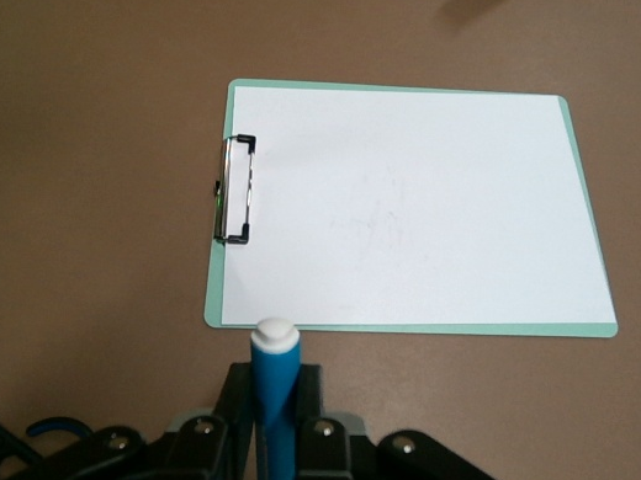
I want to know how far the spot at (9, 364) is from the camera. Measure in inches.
Estimated at 12.8 inches.

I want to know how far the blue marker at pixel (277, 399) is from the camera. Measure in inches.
Estimated at 5.9 inches.

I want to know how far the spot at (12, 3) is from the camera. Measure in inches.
Estimated at 17.3 inches.

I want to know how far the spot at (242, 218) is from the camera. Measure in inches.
Estimated at 14.5 inches.

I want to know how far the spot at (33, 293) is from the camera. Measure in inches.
Estimated at 13.5 inches.

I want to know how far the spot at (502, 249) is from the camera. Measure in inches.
Estimated at 15.0 inches.

